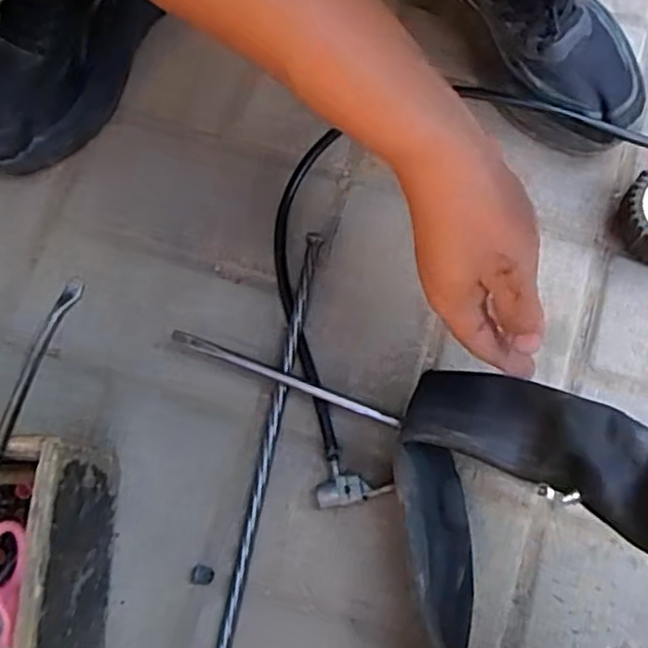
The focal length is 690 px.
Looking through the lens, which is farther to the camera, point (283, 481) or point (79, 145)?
point (79, 145)

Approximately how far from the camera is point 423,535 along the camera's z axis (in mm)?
411

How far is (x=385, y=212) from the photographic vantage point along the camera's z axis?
1.694ft

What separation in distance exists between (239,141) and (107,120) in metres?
0.104

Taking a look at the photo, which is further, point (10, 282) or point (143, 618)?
point (10, 282)

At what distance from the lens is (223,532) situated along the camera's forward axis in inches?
18.21

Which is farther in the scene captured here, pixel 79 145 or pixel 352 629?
pixel 79 145

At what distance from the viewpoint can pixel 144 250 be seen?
51.2 centimetres

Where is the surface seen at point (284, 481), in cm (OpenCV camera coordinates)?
(-2.5, 10.4, 46.6)

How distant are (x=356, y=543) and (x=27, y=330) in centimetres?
27.6

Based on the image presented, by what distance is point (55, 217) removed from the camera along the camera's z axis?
530 mm

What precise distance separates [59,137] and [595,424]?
425mm

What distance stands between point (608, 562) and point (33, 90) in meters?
0.506

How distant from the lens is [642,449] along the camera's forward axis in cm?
37.1

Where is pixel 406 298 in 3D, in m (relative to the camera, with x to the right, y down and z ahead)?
(0.062, -0.019, 0.498)

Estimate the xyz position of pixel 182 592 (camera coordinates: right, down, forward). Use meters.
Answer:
(-0.089, 0.171, 0.454)

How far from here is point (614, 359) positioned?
0.470 m

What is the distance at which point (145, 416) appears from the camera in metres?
0.486

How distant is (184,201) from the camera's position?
521 millimetres

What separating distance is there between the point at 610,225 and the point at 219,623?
38.4cm

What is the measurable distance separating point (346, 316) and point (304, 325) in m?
0.031
